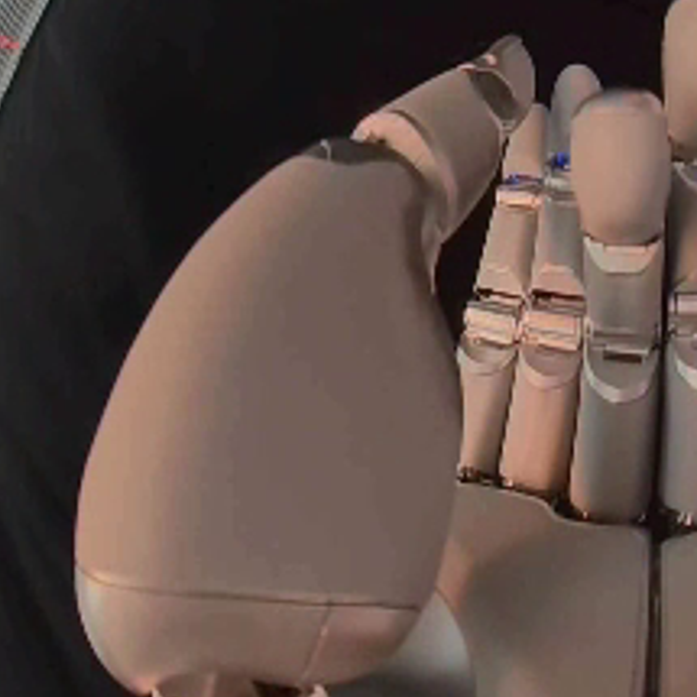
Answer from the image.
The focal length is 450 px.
Input: Tell me the distance from the camera to pixel (102, 342). [mm]
Output: 791 mm
Input: Next: pixel (218, 153) or pixel (34, 85), which is closer to the camera?
Output: pixel (218, 153)
Input: Let me know how far beyond pixel (439, 27) pixel (43, 53) sits along the viewing direction. [mm]
Output: 513 mm
Input: Please tell me the depth of pixel (108, 212) as seen from the camera. [mm]
Output: 805 mm
Input: Estimate the distance from the camera to pixel (160, 131). [mm]
Output: 759 mm
Input: What's the spatial distance between pixel (218, 153) and pixel (160, 131) in mm?
Output: 173 mm
